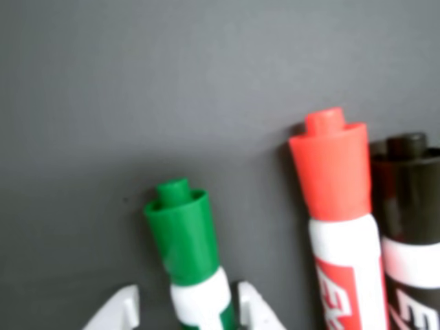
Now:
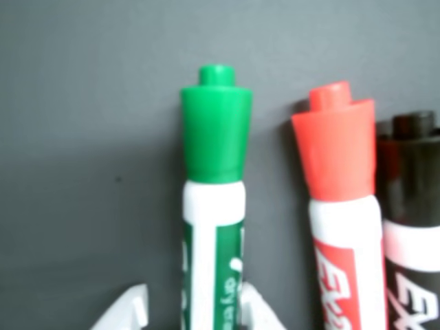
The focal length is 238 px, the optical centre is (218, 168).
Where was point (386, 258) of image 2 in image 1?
[385, 274]
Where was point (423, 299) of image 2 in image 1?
[424, 315]
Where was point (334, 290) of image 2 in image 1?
[336, 308]
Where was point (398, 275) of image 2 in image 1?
[398, 291]
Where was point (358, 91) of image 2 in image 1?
[352, 112]
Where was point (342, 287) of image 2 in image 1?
[343, 304]
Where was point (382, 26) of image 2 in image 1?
[373, 49]
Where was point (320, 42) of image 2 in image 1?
[312, 67]
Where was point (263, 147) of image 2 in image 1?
[262, 168]
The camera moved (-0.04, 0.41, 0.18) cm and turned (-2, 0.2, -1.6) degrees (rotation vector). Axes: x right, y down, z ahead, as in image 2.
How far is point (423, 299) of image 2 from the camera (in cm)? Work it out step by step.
In image 1: (424, 315)
Lens distortion: too large to triangulate
Depth ~ 6.3 cm
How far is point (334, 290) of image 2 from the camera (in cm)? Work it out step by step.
In image 1: (336, 308)
Lens distortion: small
With the camera's turn undone = (336, 308) rotated by (2, -0.2, 1.6) degrees = (329, 300)
Shift in y = 300 - 290 = 10 px
Pixels from centre = 300 - 168 = 132 px
Depth = (focal length * move down - pixels from centre * move ahead) / shift = (238 * 0.41 - 132 * 0.18) / 10 = (97.58 - 23.76) / 10 = 73.82 / 10 = 7.4 cm
